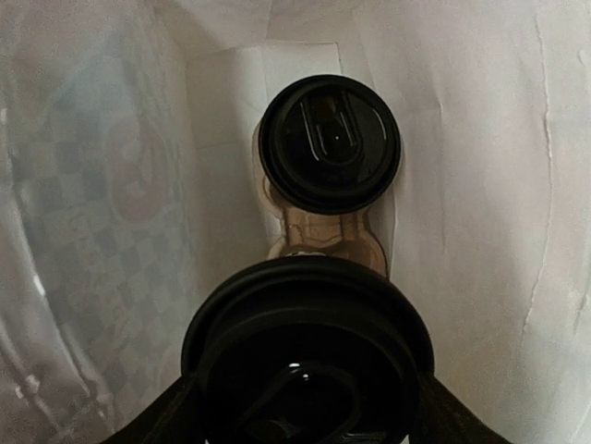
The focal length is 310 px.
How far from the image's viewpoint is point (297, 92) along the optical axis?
0.176 m

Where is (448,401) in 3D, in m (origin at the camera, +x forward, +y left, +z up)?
(0.069, -0.039, -0.046)

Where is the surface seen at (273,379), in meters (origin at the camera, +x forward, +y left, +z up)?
(0.076, 0.008, -0.039)

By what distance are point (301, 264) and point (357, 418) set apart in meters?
0.049

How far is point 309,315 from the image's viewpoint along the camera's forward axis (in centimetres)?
7.7

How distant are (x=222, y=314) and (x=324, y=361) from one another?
0.032 m

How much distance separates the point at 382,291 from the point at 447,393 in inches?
1.45

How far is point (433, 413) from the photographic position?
69 mm

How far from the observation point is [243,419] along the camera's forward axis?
0.246 ft

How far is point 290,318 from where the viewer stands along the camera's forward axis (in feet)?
0.252

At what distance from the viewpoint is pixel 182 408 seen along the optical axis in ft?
0.234

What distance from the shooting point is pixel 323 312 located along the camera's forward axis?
0.078 metres

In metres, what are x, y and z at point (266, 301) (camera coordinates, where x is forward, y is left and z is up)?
(0.082, 0.010, -0.019)

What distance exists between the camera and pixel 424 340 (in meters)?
0.092

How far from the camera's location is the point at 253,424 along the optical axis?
7.5 centimetres
